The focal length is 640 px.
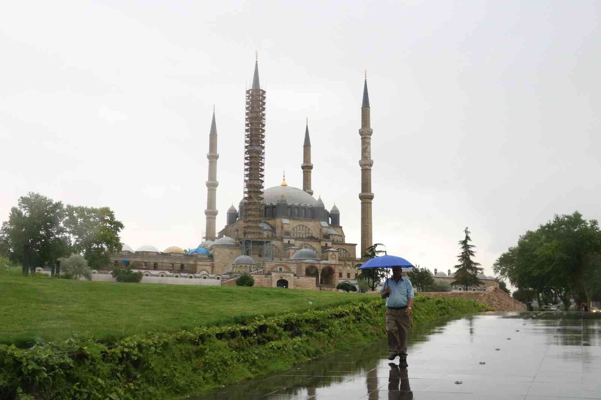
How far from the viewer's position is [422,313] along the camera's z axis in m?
18.7

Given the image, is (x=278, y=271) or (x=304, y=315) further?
(x=278, y=271)

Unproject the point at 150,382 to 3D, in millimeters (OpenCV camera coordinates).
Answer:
(-1759, 2137, 7500)

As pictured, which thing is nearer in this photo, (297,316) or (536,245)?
(297,316)

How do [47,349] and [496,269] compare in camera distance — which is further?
[496,269]

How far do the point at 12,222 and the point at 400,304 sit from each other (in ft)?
109

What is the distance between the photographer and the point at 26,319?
929 centimetres

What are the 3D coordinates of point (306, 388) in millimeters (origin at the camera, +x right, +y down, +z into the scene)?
(72, 2329, 7930)

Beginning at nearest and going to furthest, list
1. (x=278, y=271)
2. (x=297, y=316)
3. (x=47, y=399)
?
1. (x=47, y=399)
2. (x=297, y=316)
3. (x=278, y=271)

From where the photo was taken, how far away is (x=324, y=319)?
12648 mm

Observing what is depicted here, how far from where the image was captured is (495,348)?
11.3 m

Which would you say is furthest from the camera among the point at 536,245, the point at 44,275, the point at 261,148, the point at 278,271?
the point at 261,148

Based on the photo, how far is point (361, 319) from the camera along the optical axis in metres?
14.4

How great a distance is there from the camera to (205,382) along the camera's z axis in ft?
26.8

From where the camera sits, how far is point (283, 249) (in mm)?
74062

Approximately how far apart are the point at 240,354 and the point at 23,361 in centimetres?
373

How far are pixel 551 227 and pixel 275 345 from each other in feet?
151

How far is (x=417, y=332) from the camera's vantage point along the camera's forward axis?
14.7 m

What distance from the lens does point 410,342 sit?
12.5m

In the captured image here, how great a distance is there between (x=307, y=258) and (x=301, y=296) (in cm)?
4645

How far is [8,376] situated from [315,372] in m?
4.40

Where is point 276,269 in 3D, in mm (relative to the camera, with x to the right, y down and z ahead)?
(-2255, 6553, 60656)

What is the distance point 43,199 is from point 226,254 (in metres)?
32.9
